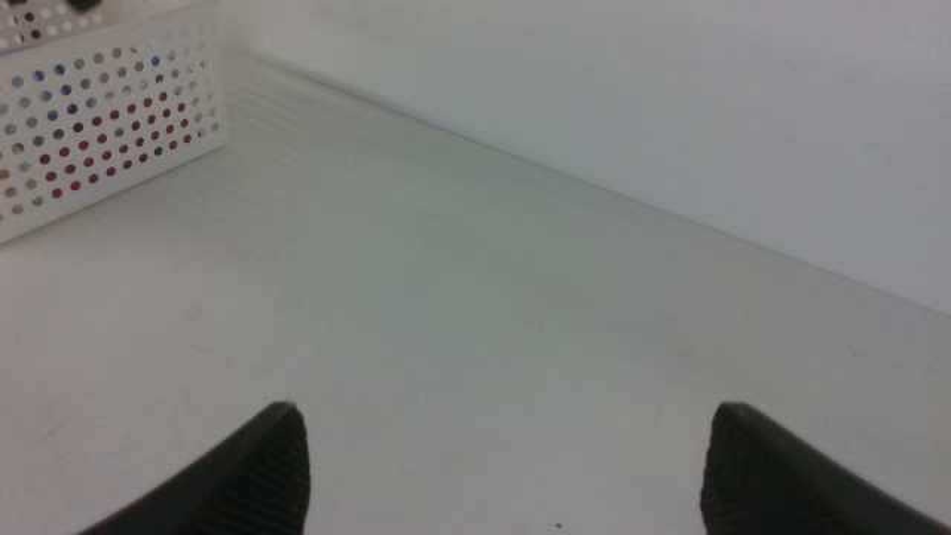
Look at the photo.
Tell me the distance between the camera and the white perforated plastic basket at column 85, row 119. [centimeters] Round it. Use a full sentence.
The depth at the white perforated plastic basket at column 85, row 119 is 55 cm.
